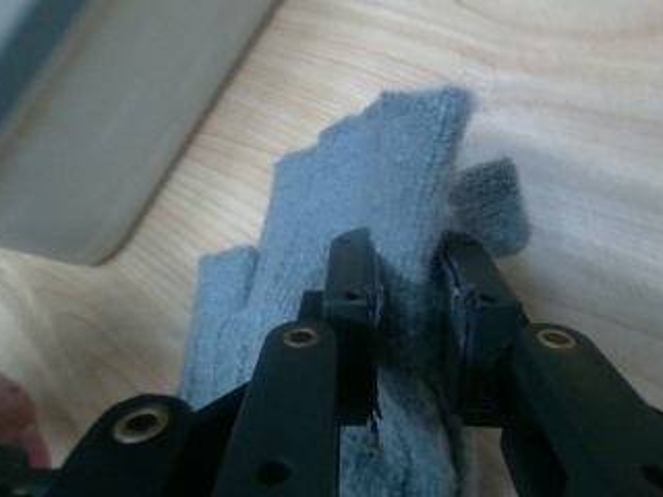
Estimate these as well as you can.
Taking the spot at (469, 274) as the reference, how far behind it is the spot at (591, 127) in depth, in cm? Just about 6.1 centimetres.
Taking the spot at (471, 293) as the reference, how far behind it is the spot at (376, 75) in depth, in cm? Just about 11.8 centimetres.
Taking the spot at (206, 466) as the reference, how far behind it is the spot at (347, 85) in depth, in cm? Just about 13.9 centimetres.
